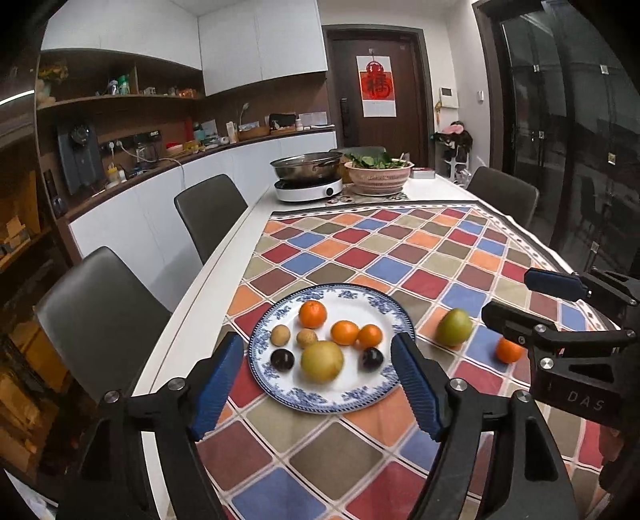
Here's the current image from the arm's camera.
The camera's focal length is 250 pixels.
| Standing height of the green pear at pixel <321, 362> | 46 millimeters |
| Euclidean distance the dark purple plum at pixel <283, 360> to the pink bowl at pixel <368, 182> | 670 millimeters |
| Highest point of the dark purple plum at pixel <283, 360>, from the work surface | 26 millimeters |
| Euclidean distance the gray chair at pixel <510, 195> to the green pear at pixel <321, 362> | 859 millimeters |
